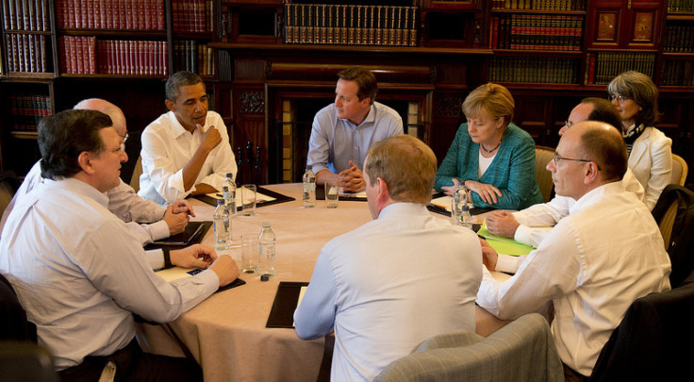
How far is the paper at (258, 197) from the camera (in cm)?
279.3
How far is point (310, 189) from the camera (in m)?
2.680
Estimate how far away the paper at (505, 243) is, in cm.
206.4
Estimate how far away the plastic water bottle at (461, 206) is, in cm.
232.3
